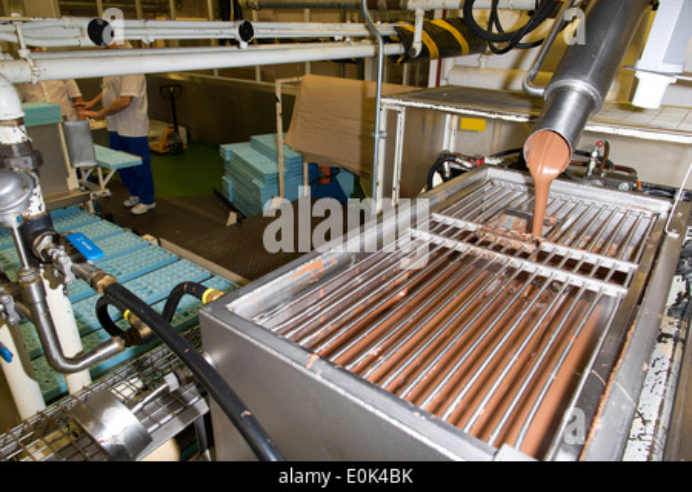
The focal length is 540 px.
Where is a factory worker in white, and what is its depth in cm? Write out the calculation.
Location: (128, 132)
Endpoints: (111, 45), (145, 212)
Size in the image = sqrt((145 - 111)^2 + (212 - 45)^2) = 170 px
Physical size ≈ 136.5 cm
Distance from the camera = focal length * physical size / size in the image = 540 * 136.5 / 170 = 433.6 cm
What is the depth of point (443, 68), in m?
3.426
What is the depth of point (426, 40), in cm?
265.6
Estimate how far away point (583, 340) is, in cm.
157.9
